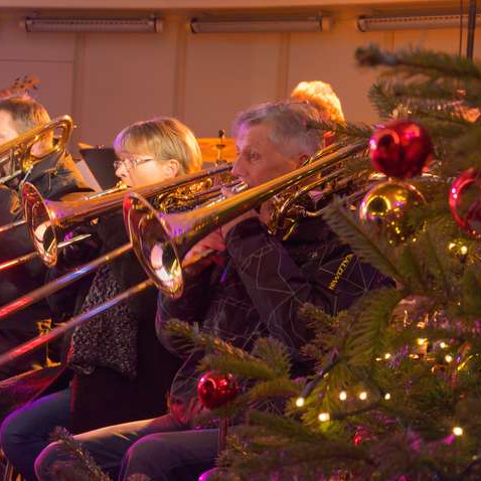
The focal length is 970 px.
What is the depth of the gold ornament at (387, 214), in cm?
134.4
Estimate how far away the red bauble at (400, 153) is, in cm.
108.9
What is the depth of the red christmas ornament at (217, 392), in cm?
137.0
